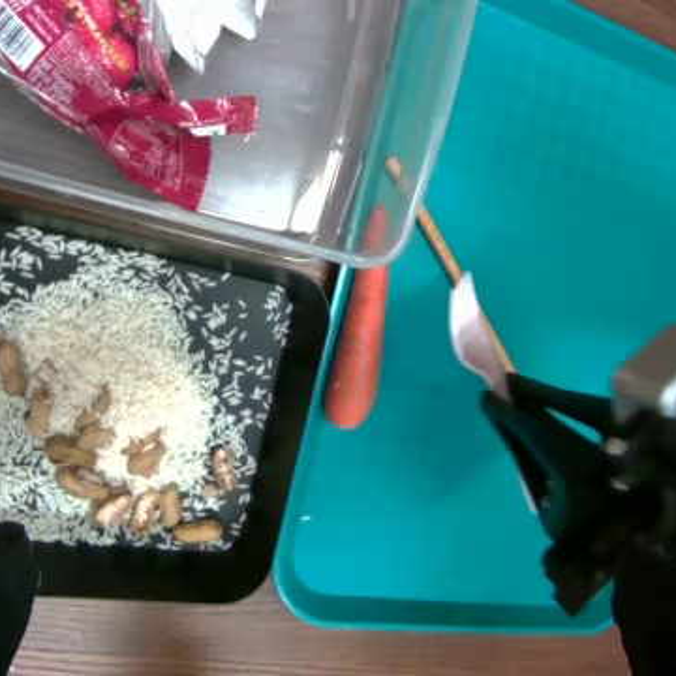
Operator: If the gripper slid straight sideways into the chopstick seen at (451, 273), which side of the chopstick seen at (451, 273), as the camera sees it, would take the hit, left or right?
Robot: left
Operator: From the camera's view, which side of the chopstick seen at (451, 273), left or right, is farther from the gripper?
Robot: right
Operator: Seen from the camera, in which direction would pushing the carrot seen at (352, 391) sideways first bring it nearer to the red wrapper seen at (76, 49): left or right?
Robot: left
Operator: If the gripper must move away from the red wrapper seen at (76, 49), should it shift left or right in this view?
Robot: right
